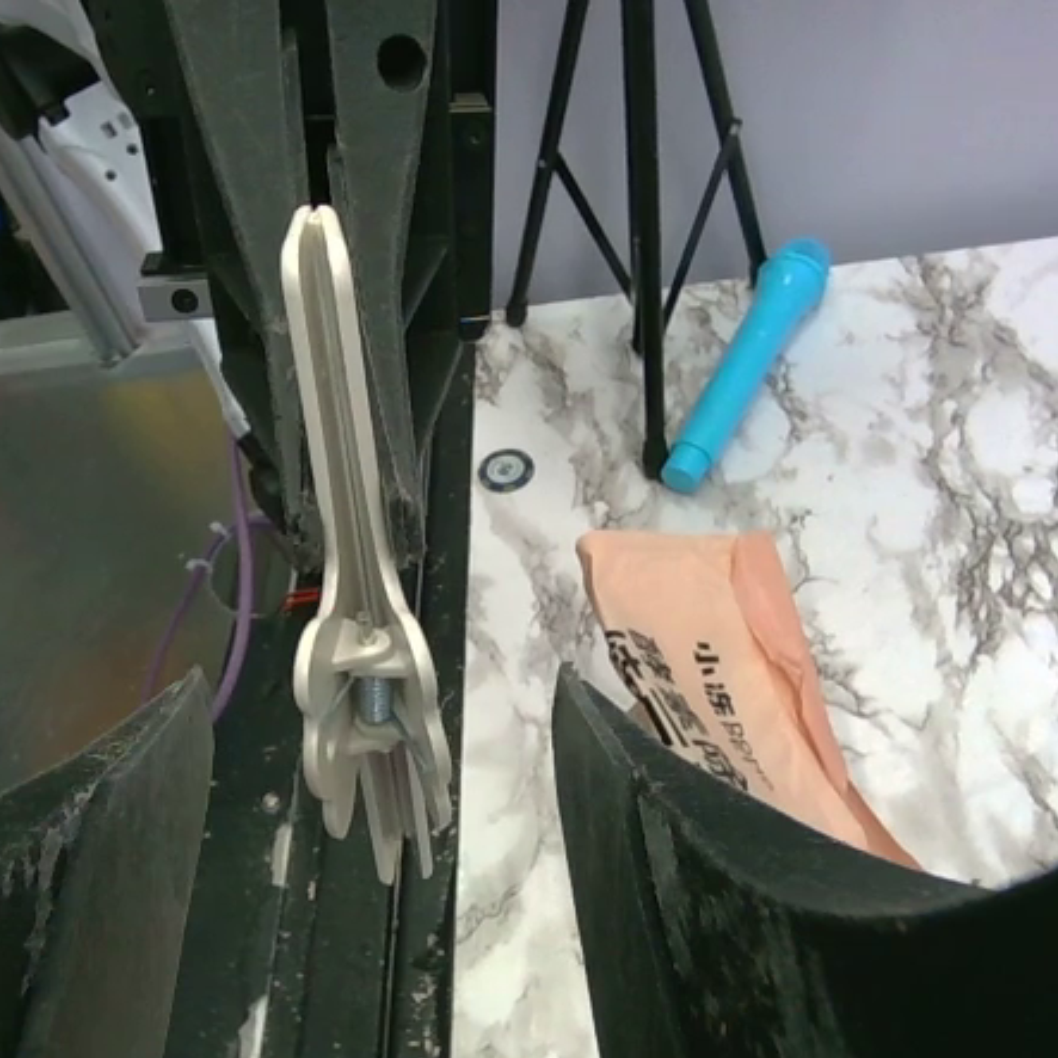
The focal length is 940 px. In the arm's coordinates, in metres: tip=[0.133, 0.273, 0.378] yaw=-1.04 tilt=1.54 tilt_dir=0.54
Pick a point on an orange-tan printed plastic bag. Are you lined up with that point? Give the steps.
Orange-tan printed plastic bag: pixel (696, 614)
Spot straight below the gripper: (385, 712)
Offset right in the image ≈ 0.090 m
Offset up in the image ≈ 0.164 m
Image right, in the arm's axes = (cos(yaw), sin(yaw)) = (cos(-1.04), sin(-1.04)) = (0.506, -0.862)
Image up, in the arm's axes = (-sin(yaw), cos(yaw)) = (0.862, 0.506)
Move = offset right * image right + offset up * image up = 0.090 * (0.506, -0.862) + 0.164 * (0.862, 0.506) = (0.187, 0.005) m
New position = tip + move = (0.133, 0.273) + (0.187, 0.005) = (0.320, 0.278) m
Distance to move = sqrt(0.187^2 + 0.005^2) = 0.187 m
Lined up (within 0.02 m)? 0.187 >= 0.02, so no
